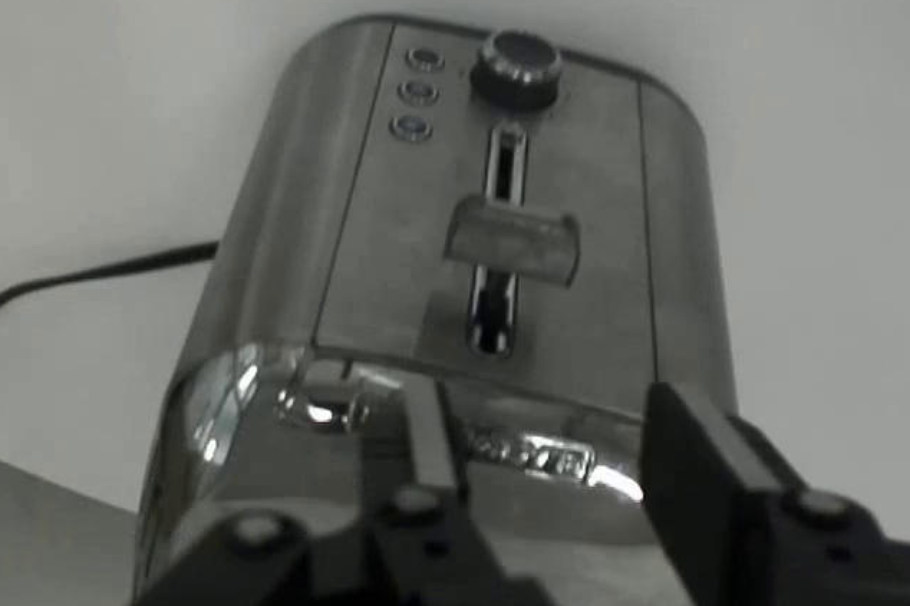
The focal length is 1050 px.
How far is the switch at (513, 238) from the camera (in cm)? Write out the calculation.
Physical size ≈ 3.1 cm
Opposite edges: (449, 224), (580, 254)
Size in the image = √((580 − 449)² + (254 − 224)²) = 134 px
Distance from the camera = focal length × physical size ÷ size in the image = 1050 × 3.1 ÷ 134 = 24.3 cm
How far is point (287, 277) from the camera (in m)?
0.256
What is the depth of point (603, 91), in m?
0.321
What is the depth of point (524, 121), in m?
0.304
